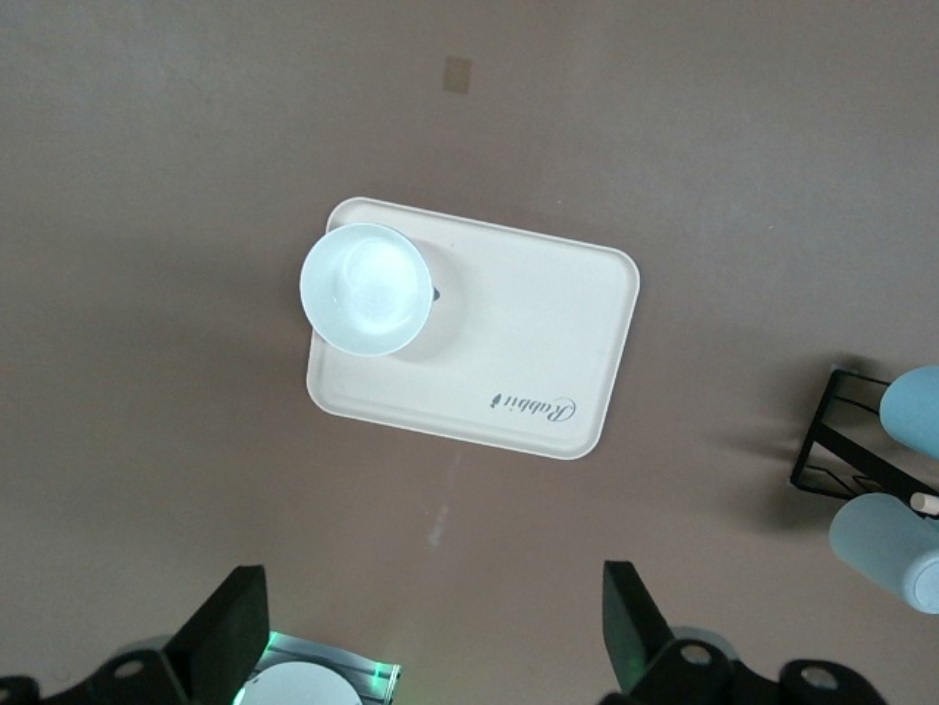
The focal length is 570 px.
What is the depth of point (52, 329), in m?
0.584
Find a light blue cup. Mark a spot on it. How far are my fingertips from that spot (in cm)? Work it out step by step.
Where the fingertips would meet: at (438, 574), depth ≈ 16.4 cm
Light blue cup: at (911, 400), depth ≈ 46.7 cm
Forward = object depth − fingertip depth = 46.7 − 16.4 = 30.3 cm
Right of the fingertips ≈ 37.3 cm
Down from the fingertips ≈ -2.8 cm
Total distance = √(forward² + right² + down²) = √(30.3² + 37.3² + (-2.8)²) = 48.1 cm
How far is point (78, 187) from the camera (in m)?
0.550
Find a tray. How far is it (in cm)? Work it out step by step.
Location: (509, 367)
Edges: (446, 437), (489, 224)
Size in pixels = √((489 − 446)² + (437 − 224)²) = 217 px
Actual size ≈ 22.1 cm
Distance from the camera = focal length × actual size / size in pixels = 570 × 22.1 / 217 = 58.1 cm
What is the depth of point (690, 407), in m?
0.584
